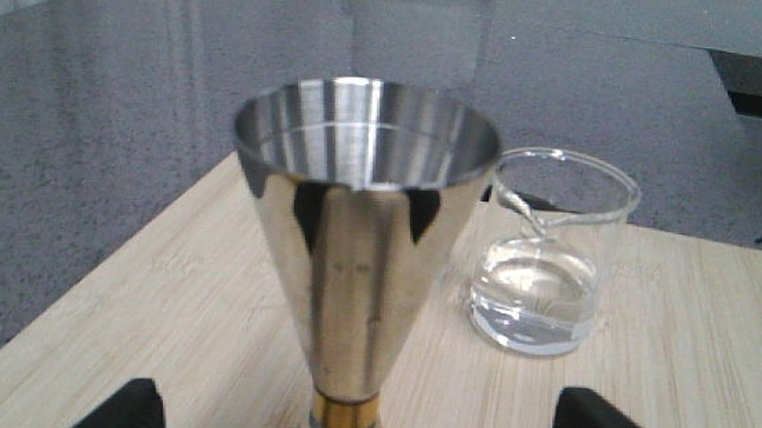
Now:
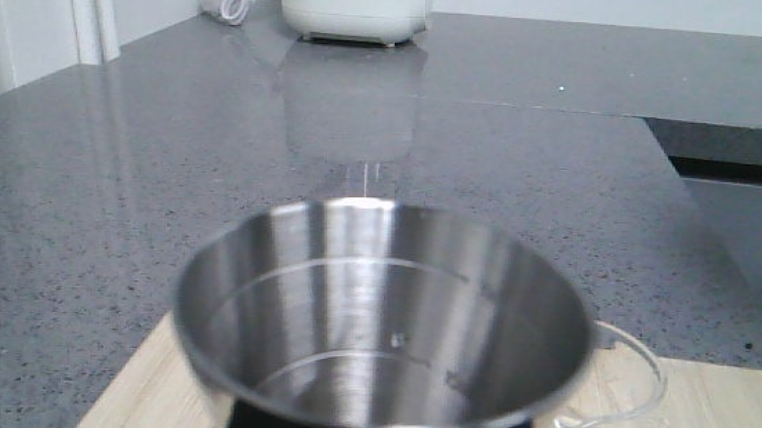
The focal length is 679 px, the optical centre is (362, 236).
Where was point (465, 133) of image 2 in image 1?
[523, 50]
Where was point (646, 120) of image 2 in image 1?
[710, 52]
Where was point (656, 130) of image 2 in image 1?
[719, 63]
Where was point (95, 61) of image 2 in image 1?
out of view
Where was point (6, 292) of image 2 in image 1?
[88, 139]
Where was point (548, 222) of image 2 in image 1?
[588, 129]
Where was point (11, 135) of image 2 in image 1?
[97, 22]
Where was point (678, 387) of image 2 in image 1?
[675, 254]
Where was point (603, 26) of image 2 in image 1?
out of view
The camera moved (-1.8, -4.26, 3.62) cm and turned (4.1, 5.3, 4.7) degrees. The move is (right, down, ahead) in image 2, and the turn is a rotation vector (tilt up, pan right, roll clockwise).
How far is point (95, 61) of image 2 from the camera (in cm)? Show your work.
Same point in image 1: out of view, so can't triangulate
Depth ~ 78.8 cm
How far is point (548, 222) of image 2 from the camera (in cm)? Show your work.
Same point in image 1: (588, 129)
Lens distortion: small
With the camera's turn undone = (588, 129) rotated by (-4.1, -5.3, -4.7) degrees = (511, 165)
Parallax in y = 165 - 222 = -57 px
Pixels from centre = 165 - 236 = -71 px
Depth = (focal length * move down - pixels from centre * move ahead) / parallax = (679 * (-4.26) - (-71) * 3.62) / (-57) = (-2892.54 - (-257.02)) / (-57) = -2635.52 / (-57) = 46.2 cm
